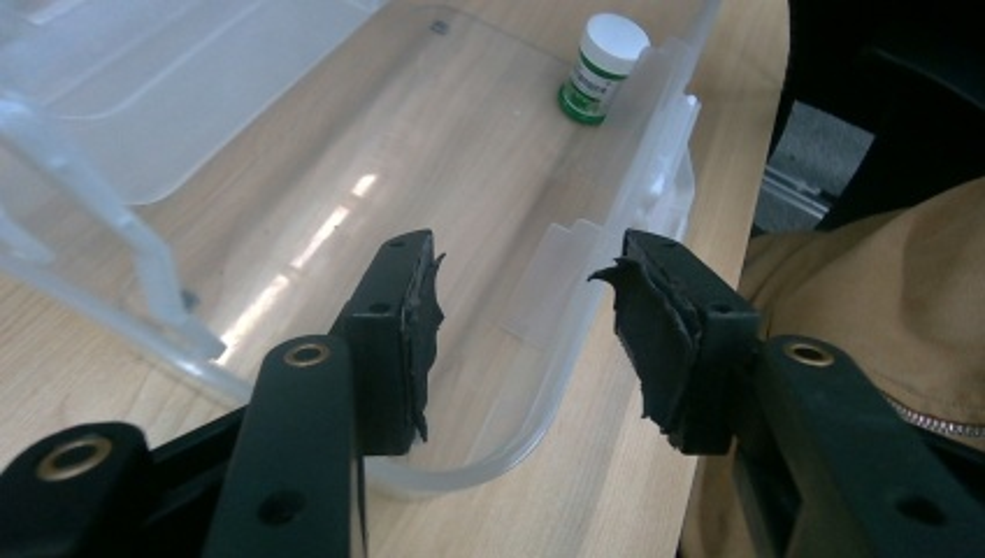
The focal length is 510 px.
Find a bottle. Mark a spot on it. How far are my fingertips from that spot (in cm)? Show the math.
Where the fingertips would meet: at (515, 257), depth ≈ 10.8 cm
Bottle: at (614, 38), depth ≈ 29.5 cm
Forward = object depth - fingertip depth = 29.5 - 10.8 = 18.7 cm
Right of the fingertips ≈ 6.7 cm
Down from the fingertips ≈ -13.7 cm
Distance = sqrt(forward^2 + right^2 + down^2) = sqrt(18.7^2 + 6.7^2 + (-13.7)^2) = 24.1 cm
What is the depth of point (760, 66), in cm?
41.2
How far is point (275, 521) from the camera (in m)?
0.05
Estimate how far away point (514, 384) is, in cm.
24.4
